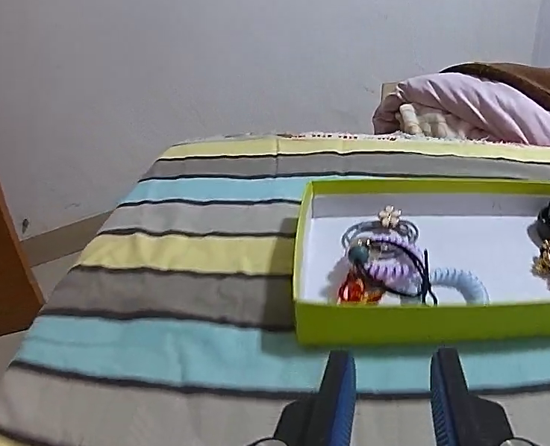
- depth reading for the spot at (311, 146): 20.1 inches.
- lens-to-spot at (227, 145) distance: 21.0 inches.
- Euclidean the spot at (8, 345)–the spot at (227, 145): 33.7 inches.
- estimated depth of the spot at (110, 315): 11.6 inches.
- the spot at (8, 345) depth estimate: 38.6 inches.
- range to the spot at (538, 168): 17.0 inches.
